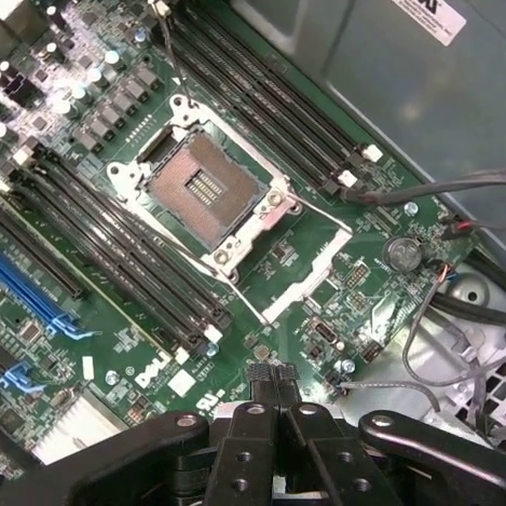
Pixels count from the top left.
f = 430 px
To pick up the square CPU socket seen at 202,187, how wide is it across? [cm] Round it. I'd say 6 centimetres.
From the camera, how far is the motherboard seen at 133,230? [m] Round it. About 0.25 metres from the camera.
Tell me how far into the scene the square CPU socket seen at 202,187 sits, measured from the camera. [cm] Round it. 25 centimetres.
